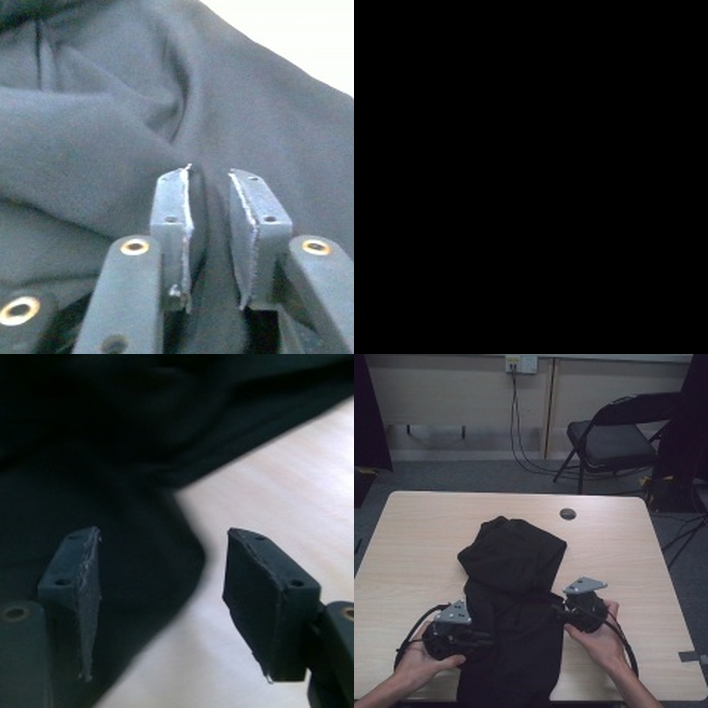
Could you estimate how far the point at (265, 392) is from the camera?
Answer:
Measured from the camera, the point at (265, 392) is 23.8cm away.
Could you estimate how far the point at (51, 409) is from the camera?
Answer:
Measured from the camera, the point at (51, 409) is 20.4cm away.
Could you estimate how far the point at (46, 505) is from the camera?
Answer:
Measured from the camera, the point at (46, 505) is 19.3cm away.
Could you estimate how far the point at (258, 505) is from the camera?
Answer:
Measured from the camera, the point at (258, 505) is 19.9cm away.
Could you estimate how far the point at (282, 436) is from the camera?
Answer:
Measured from the camera, the point at (282, 436) is 22.5cm away.
